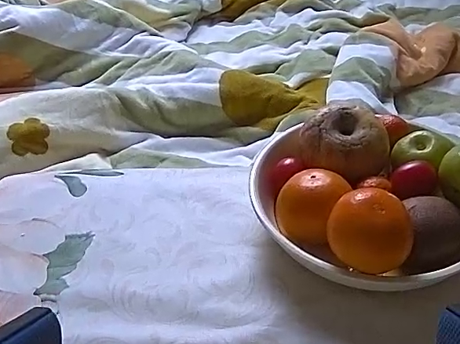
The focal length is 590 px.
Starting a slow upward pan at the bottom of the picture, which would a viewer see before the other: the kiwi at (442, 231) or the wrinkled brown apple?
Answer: The kiwi
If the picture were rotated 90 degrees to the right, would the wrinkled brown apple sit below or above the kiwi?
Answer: Above
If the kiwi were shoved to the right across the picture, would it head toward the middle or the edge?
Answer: The edge
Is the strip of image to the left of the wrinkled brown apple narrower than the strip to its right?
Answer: No
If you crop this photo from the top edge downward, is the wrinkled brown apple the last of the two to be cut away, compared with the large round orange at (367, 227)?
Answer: No
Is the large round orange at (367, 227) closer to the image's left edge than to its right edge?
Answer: No
